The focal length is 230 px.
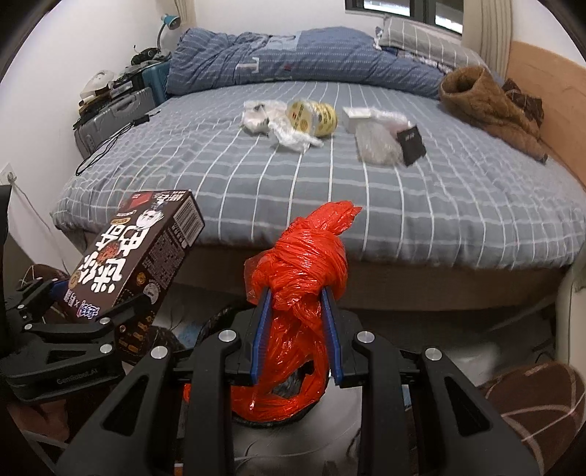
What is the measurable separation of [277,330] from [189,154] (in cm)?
39.2

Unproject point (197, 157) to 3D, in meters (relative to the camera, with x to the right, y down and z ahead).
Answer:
(-0.185, -0.147, 0.365)

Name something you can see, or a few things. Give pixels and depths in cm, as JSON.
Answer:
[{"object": "knotted red plastic bag", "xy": [304, 264], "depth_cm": 11.7}]

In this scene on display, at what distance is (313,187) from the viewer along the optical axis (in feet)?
0.963

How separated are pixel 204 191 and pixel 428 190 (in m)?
0.332

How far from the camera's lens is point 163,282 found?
0.152m

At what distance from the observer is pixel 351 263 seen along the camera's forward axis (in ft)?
1.106

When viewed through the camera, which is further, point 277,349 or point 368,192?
point 368,192

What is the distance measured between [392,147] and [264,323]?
0.315 m

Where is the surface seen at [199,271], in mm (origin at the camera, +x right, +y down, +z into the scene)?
(-207, 69, 437)

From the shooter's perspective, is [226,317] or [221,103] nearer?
[226,317]

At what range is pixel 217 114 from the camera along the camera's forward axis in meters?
0.557

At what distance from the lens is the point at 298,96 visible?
0.690 meters

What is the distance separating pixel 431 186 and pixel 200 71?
1.172 m

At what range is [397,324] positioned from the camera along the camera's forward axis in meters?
0.643

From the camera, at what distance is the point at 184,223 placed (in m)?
0.175

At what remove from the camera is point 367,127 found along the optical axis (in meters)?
0.372

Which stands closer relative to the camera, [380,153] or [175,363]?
[175,363]
